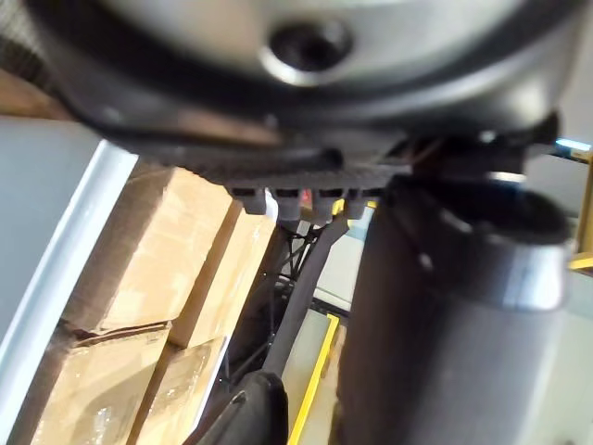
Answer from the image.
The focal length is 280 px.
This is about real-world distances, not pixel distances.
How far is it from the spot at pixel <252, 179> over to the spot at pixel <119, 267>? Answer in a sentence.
The distance of the spot at pixel <252, 179> from the spot at pixel <119, 267> is about 28.5 centimeters.
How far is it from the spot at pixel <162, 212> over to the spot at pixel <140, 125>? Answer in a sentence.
The distance of the spot at pixel <162, 212> from the spot at pixel <140, 125> is about 28.8 centimeters.
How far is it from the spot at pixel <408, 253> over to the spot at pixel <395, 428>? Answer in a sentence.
The distance of the spot at pixel <408, 253> from the spot at pixel <395, 428> is about 3.3 centimeters.
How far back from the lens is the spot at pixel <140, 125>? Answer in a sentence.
The image puts the spot at pixel <140, 125> at a depth of 5.1 centimeters.
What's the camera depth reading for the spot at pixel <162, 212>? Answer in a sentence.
The spot at pixel <162, 212> is at a depth of 30.7 centimeters.
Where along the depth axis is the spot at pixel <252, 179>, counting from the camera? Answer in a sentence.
The camera sees the spot at pixel <252, 179> at a depth of 7.7 centimeters.
